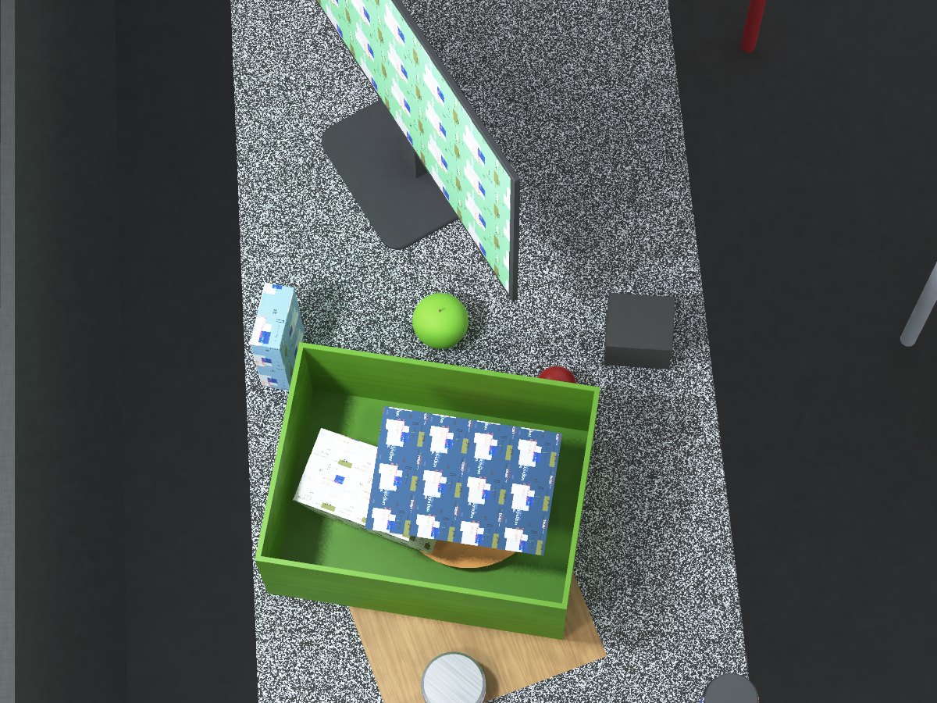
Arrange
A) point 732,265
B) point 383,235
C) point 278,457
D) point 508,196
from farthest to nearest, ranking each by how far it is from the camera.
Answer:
point 732,265 > point 383,235 > point 278,457 > point 508,196

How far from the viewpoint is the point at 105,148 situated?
12.898 ft

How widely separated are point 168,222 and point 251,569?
26.92 inches

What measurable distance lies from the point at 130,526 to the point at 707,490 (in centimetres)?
125.7

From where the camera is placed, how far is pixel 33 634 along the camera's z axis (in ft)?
9.636

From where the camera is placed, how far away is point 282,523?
115.06 inches

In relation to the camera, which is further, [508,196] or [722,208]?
[722,208]

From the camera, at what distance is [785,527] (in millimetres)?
3811

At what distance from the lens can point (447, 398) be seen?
9.746 ft

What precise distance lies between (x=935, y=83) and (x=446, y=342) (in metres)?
1.515

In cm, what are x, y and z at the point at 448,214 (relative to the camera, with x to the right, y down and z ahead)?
(-2.8, -19.5, 311.2)

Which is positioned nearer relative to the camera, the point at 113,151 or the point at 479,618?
the point at 479,618

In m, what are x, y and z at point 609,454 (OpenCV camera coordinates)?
(0.193, 0.141, 2.994)

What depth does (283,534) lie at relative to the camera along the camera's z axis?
9.663 feet

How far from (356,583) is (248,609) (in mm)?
1010

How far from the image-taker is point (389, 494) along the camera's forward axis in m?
2.813

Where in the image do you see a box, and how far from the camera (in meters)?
(276,336), 2.882 meters

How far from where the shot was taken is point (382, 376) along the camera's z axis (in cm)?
292.8

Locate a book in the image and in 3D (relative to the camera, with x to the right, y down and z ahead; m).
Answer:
[463, 480], at (-0.007, 0.167, 2.819)
